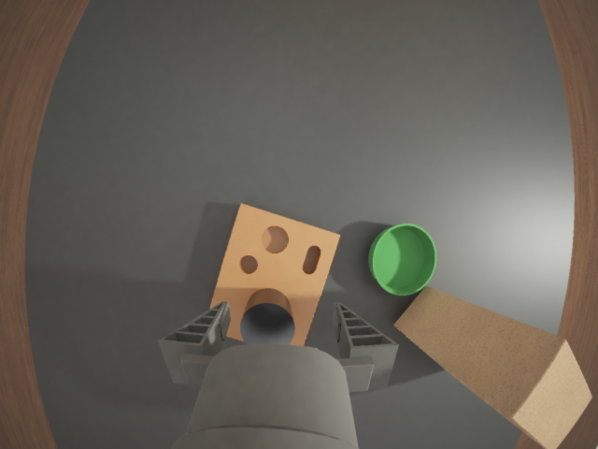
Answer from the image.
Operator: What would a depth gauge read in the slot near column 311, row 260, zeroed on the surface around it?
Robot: 1.5 centimetres
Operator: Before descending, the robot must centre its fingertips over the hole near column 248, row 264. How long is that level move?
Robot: 3.4 centimetres
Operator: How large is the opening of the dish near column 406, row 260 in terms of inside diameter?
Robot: 6.3 centimetres
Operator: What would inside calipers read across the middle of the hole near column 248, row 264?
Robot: 1.6 centimetres
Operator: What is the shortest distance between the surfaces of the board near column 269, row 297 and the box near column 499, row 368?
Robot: 8.6 centimetres
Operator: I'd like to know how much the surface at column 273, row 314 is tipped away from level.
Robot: 0°
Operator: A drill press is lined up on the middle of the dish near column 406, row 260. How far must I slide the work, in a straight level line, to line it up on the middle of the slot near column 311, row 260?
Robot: 8.8 centimetres
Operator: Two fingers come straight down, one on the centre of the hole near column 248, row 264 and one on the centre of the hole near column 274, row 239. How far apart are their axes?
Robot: 3.1 centimetres
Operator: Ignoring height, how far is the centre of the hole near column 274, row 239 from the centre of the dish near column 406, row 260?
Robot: 12.1 centimetres
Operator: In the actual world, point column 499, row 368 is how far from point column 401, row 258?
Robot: 15.1 centimetres
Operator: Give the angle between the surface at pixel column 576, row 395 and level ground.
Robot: 0°
